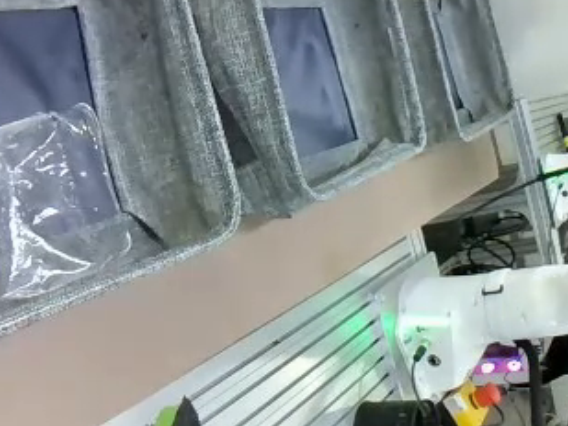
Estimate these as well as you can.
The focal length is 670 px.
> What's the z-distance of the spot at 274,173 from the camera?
About 20.6 in from the camera.
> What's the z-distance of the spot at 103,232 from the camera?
About 17.7 in from the camera.
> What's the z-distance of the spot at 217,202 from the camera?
About 18.1 in from the camera.
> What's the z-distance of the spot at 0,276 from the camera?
About 15.0 in from the camera.
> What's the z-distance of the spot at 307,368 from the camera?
About 33.7 in from the camera.
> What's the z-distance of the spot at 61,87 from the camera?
About 17.4 in from the camera.
